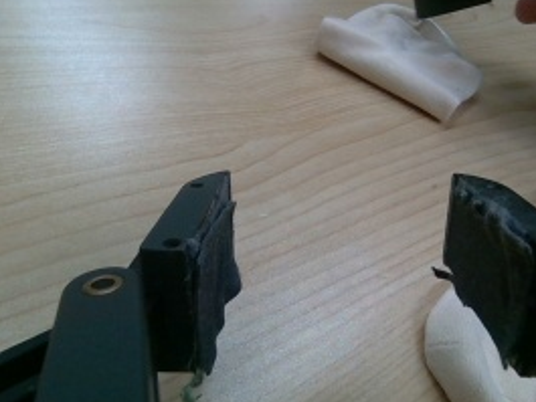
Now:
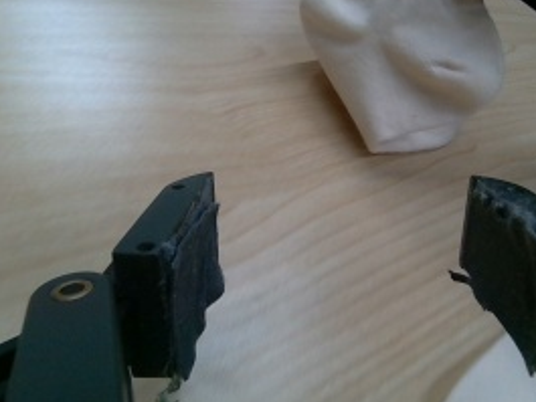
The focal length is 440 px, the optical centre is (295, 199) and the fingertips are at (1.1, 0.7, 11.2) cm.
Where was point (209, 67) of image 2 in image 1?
[214, 33]
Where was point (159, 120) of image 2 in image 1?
[170, 79]
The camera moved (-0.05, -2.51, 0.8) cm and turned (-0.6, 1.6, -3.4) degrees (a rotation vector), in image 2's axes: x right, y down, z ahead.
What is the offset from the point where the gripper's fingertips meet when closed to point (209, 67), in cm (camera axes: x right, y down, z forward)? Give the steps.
Same point in image 1: (214, 33)
Lens distortion: small
Corrected for the turn = (214, 33) rotated by (0.6, -1.6, 3.4) degrees = (211, 22)
Disparity in y = 22 - 67 = -45 px
Pixels from centre = 22 - 199 = -177 px
Depth = (focal length × move down - pixels from centre × move ahead) / disparity = (440 × (-2.51) - (-177) × 0.8) / (-45) = (-1104.4 - (-141.6)) / (-45) = -962.8 / (-45) = 21.4 cm
Right of the camera = (x - centre x) × depth / focal length = (209 - 295) × 21.4 / 440 = -4.2 cm
Down from the camera = (y - centre y) × depth / focal length = (67 - 199) × 21.4 / 440 = -6.4 cm
Offset = (right, down, depth) - fingertips = (-4.2, -6.4, 21.4) - (1.1, 0.7, 11.2) = (-5.3, -7.1, 10.2) cm
If I closed now, would that point be between the fingertips? no
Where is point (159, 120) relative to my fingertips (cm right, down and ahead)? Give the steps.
Same point in image 1: (170, 79)
Lens distortion: small
Corrected for the turn = (170, 79) rotated by (0.6, -1.6, 3.4) degrees = (164, 65)
Disparity in y = 65 - 120 = -55 px
Pixels from centre = 65 - 199 = -134 px
Depth = (focal length × move down - pixels from centre × move ahead) / disparity = (440 × (-2.51) - (-134) × 0.8) / (-55) = (-1104.4 - (-107.2)) / (-55) = -997.2 / (-55) = 18.1 cm
Right of the camera = (x - centre x) × depth / focal length = (159 - 295) × 18.1 / 440 = -5.6 cm
Down from the camera = (y - centre y) × depth / focal length = (120 - 199) × 18.1 / 440 = -3.2 cm
Offset = (right, down, depth) - fingertips = (-5.6, -3.2, 18.1) - (1.1, 0.7, 11.2) = (-6.7, -3.9, 6.9) cm
If I closed now, would that point be between the fingertips? no
